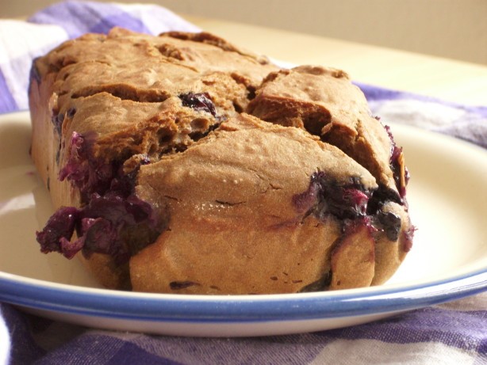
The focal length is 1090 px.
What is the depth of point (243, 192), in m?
0.339
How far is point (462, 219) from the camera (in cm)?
43.8
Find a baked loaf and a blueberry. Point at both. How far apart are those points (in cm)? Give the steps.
Baked loaf: at (213, 168), depth ≈ 34.1 cm
Blueberry: at (198, 102), depth ≈ 37.8 cm
Difference in the image plane ≈ 2.4 cm
Depth difference = 37.8 − 34.1 = 3.7 cm
Straight-line distance = √(difference in the image plane² + depth difference²) = √(2.4² + 3.7²) = 4.4 cm
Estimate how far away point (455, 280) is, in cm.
33.5
